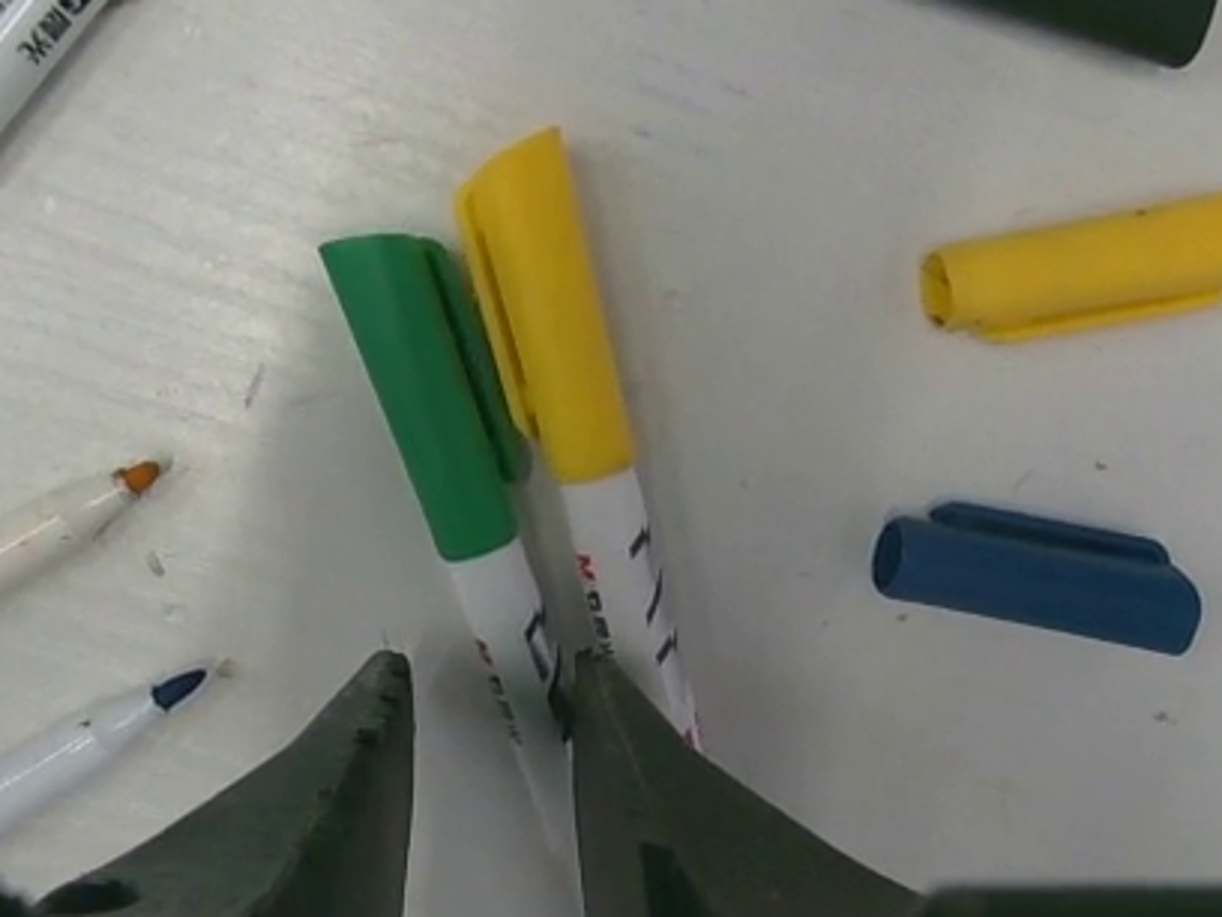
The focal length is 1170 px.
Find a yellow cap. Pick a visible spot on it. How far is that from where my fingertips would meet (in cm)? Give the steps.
Where the fingertips would meet: pixel (493, 680), depth ≈ 14.9 cm
Yellow cap: pixel (531, 262), depth ≈ 13.9 cm
Forward = object depth − fingertip depth = 13.9 − 14.9 = -1.0 cm
Right of the fingertips ≈ 0.5 cm
Down from the fingertips ≈ -5.1 cm
Straight-line distance = √(forward² + right² + down²) = √((-1.0)² + 0.5² + (-5.1)²) = 5.2 cm
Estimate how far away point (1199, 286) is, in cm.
14.4
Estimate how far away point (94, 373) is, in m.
0.148
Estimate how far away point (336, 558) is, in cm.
15.4
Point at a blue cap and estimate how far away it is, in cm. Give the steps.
Location: (1028, 570)
Opposite edges: (880, 541), (1200, 605)
Size in the image = √((1200 − 880)² + (605 − 541)²) = 326 px
Physical size ≈ 4.2 cm
Depth = focal length × physical size ÷ size in the image = 1170 × 4.2 ÷ 326 = 15.1 cm
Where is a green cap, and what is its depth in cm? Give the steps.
Location: (402, 292)
Opposite edges: (380, 235), (502, 544)
Size in the image = √((502 − 380)² + (544 − 235)²) = 332 px
Physical size ≈ 4.0 cm
Depth = focal length × physical size ÷ size in the image = 1170 × 4.0 ÷ 332 = 14.1 cm
